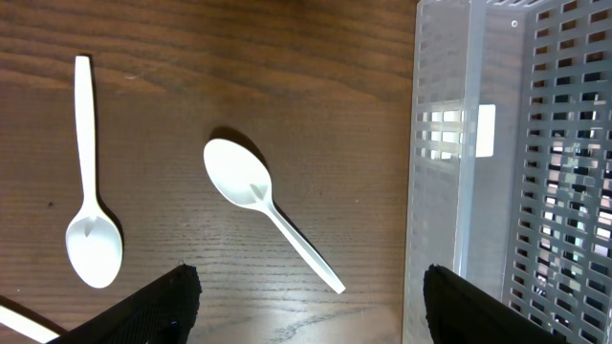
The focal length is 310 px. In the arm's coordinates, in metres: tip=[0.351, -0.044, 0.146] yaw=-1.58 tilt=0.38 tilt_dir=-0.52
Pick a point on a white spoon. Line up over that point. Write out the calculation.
White spoon: pixel (239, 175)
Where the gripper would land: (269, 192)
Gap right in the image ≈ -0.022 m
Gap up in the image ≈ 0.014 m
Image right, in the arm's axes = (cos(yaw), sin(yaw)) = (cos(-1.58), sin(-1.58)) = (-0.009, -1.000)
Image up, in the arm's axes = (-sin(yaw), cos(yaw)) = (1.000, -0.009)
Move = gap right × image right + gap up × image up = -0.022 × (-0.009, -1.000) + 0.014 × (1.000, -0.009) = (0.014, 0.022) m
New position = tip + move = (0.351, -0.044) + (0.014, 0.022) = (0.365, -0.022) m
Length of the move = √(0.014² + 0.022²) = 0.026 m
Lined up already (within 0.02 m)? 0.026 ≥ 0.02, so no
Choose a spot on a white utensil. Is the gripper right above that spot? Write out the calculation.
White utensil: pixel (15, 321)
Where the gripper would land: (269, 192)
Gap right in the image ≈ -0.185 m
Gap up in the image ≈ -0.094 m
Image right, in the arm's axes = (cos(yaw), sin(yaw)) = (cos(-1.58), sin(-1.58)) = (-0.009, -1.000)
Image up, in the arm's axes = (-sin(yaw), cos(yaw)) = (1.000, -0.009)
Move = gap right × image right + gap up × image up = -0.185 × (-0.009, -1.000) + (-0.094) × (1.000, -0.009) = (-0.092, 0.186) m
New position = tip + move = (0.351, -0.044) + (-0.092, 0.186) = (0.259, 0.142) m
Length of the move = √((-0.092)² + 0.186²) = 0.208 m
Lined up (within 0.02 m)? 0.208 ≥ 0.02, so no
